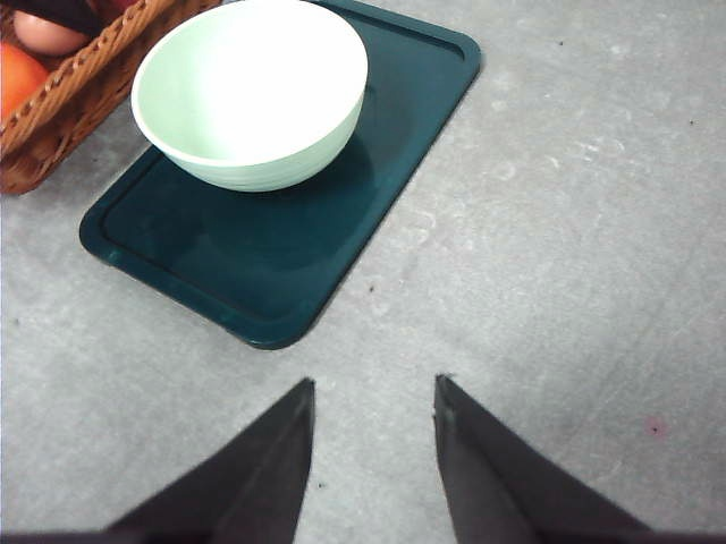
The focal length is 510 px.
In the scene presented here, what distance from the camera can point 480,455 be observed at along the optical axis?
0.283 feet

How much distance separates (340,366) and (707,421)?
7.16 inches

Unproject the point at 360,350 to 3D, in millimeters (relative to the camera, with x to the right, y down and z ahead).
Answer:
(-7, 43, 276)

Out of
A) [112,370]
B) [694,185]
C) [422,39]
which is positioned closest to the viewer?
[112,370]

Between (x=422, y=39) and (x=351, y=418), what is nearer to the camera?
(x=351, y=418)

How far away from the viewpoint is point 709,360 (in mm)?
263

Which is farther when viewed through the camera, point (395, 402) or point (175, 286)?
point (175, 286)

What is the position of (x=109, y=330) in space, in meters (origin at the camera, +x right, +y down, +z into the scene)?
(-0.148, 0.034, 0.291)

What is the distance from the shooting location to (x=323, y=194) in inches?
12.68

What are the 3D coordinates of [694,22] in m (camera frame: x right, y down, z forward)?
(0.238, -0.184, 0.379)

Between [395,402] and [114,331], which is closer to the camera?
[395,402]

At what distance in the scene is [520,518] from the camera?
0.069m

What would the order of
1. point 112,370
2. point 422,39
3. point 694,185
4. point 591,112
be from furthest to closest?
point 422,39 → point 591,112 → point 694,185 → point 112,370

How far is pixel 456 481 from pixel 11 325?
29.6cm

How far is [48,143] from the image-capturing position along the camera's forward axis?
0.325 m

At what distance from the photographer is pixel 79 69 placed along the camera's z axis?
30.1cm

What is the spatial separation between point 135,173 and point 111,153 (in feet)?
0.109

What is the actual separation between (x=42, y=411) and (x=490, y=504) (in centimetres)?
27.3

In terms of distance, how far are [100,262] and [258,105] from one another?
0.141 m

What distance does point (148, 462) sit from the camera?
256 millimetres

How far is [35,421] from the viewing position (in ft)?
0.881

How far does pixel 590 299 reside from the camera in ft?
0.927

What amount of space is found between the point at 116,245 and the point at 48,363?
0.076m
